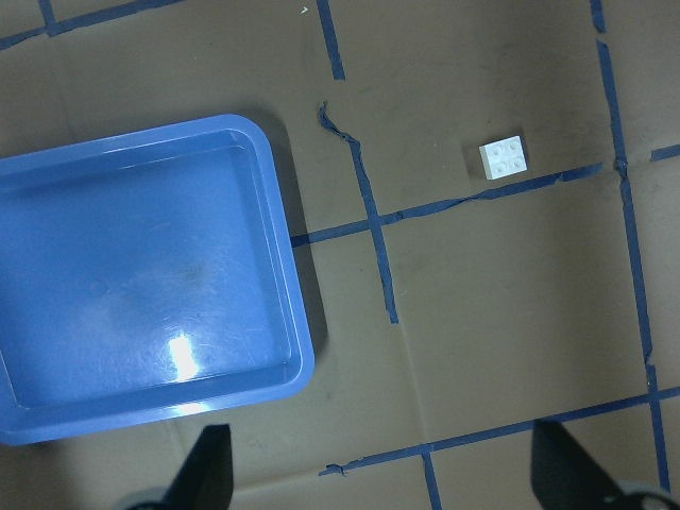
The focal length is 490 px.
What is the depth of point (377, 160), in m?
0.460
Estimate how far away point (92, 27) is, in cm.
44.0
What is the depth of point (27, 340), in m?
0.488
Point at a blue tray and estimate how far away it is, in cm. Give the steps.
Pixel: (152, 307)
Edges: (109, 139), (160, 419)
Size in the image = sqrt((160 - 109)^2 + (419 - 139)^2) = 285 px
Actual size ≈ 26.4 cm
Depth = focal length * actual size / size in the image = 490 * 26.4 / 285 = 45.4 cm
